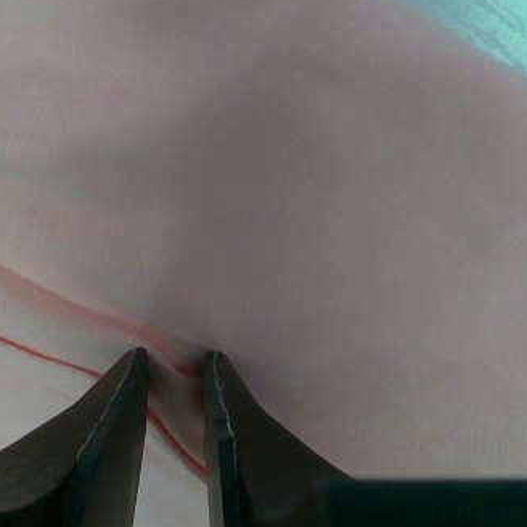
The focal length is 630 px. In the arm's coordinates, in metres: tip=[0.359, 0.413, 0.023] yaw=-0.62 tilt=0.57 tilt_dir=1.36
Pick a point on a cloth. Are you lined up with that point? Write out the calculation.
Cloth: at (330, 143)
Where the gripper would land: (174, 367)
Gap right in the image ≈ 0.033 m
Gap up in the image ≈ 0.054 m
Image right, in the arm's axes = (cos(yaw), sin(yaw)) = (cos(-0.62), sin(-0.62)) = (0.814, -0.581)
Image up, in the arm's axes = (-sin(yaw), cos(yaw)) = (0.581, 0.814)
Move = gap right · image right + gap up · image up = 0.033 · (0.814, -0.581) + 0.054 · (0.581, 0.814) = (0.058, 0.025) m
Target = tip + move = (0.359, 0.413) + (0.058, 0.025) = (0.417, 0.438) m
Length of the move = √(0.058² + 0.025²) = 0.063 m
Lined up (within 0.02 m)? 0.063 ≥ 0.02, so no
